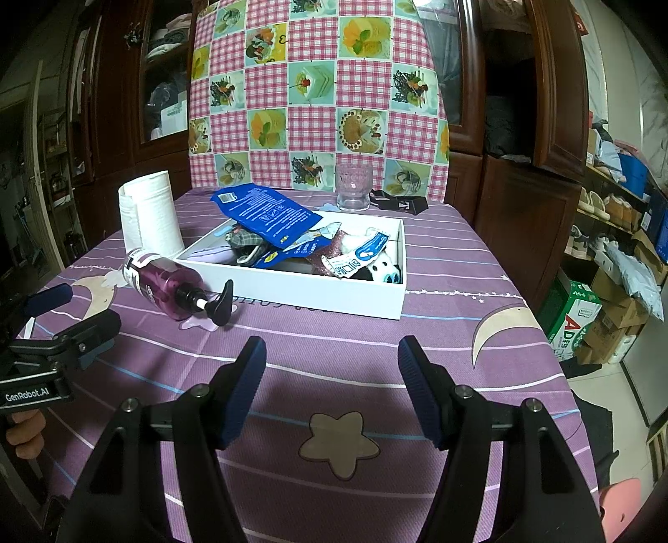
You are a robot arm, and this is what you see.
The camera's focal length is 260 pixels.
[INFO] the purple tablecloth at <439, 334> depth estimate: 0.225 m
[INFO] camera range to the white tray at <292, 288>: 0.248 m
[INFO] range offset the spot at pixel <368, 454> behind the spot at pixel <212, 427>: 0.073 m
[INFO] the spot at pixel <149, 115> camera distance: 0.649 m
[INFO] sensor-to-spot at pixel <304, 442> distance: 0.141 m
[INFO] the spot at pixel <214, 73>-the spot at pixel <277, 290> closer to camera: The spot at pixel <277, 290>
